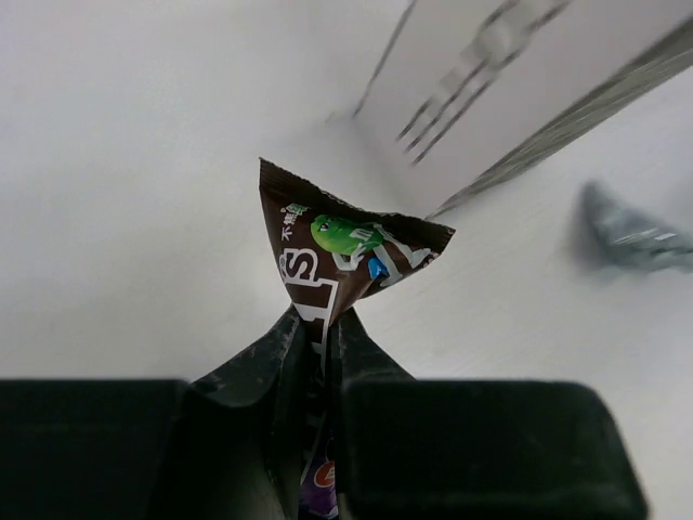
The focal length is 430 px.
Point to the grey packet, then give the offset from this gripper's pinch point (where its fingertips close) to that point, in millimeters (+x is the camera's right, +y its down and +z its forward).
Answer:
[633, 238], offset (243, -37, 189)

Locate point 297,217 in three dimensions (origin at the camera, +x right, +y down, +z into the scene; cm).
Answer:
(-1.3, -1.4, 13.1)

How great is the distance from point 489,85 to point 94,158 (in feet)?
0.798

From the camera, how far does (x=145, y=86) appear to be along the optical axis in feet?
0.972

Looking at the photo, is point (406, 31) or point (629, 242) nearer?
point (406, 31)

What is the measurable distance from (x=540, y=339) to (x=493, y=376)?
51 millimetres

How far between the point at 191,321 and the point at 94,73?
18.5 cm

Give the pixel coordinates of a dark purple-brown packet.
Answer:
(337, 252)

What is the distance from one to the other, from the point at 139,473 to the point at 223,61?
33.6 centimetres

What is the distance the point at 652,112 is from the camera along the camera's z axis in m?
0.408

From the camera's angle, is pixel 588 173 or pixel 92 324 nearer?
pixel 92 324

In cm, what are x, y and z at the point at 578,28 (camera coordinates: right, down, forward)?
(8.5, -8.3, 14.8)

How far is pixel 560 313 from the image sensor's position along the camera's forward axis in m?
0.326

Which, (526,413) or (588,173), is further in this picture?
(588,173)

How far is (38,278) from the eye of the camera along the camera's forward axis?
9.87 inches

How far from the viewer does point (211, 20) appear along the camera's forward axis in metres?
0.322

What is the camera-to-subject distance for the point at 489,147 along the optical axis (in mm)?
211

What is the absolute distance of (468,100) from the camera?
0.206m

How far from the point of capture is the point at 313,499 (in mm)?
125
